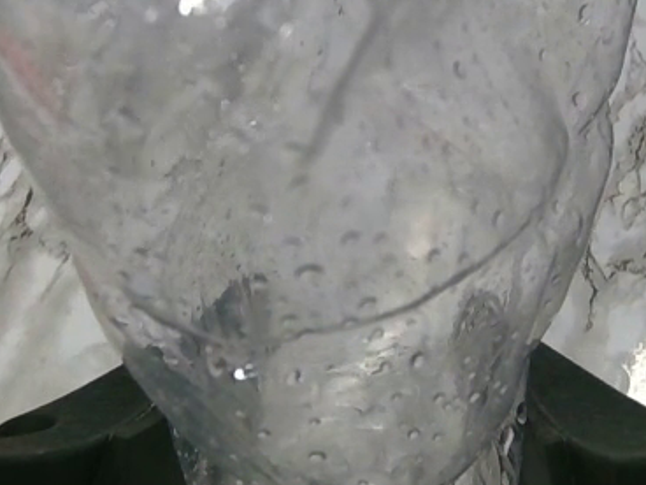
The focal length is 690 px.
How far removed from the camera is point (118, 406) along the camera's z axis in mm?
86

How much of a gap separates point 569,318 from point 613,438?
212 mm

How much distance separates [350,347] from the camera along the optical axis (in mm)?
66

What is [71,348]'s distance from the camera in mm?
281

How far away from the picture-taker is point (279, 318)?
68mm

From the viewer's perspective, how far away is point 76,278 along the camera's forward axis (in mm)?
295

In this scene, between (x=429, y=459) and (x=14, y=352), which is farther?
(x=14, y=352)

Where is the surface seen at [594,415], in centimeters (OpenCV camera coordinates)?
(3.1, 2.0, 7.6)

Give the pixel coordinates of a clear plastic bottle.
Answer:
[339, 185]

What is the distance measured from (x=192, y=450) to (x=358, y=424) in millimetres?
37

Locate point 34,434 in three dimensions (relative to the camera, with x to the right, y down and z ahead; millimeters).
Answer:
(-30, 20, 75)

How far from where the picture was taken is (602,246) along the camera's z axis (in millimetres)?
280

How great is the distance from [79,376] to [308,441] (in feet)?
0.752

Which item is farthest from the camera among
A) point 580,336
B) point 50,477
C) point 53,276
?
point 53,276

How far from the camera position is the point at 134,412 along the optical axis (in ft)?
0.281

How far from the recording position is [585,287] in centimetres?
27.3
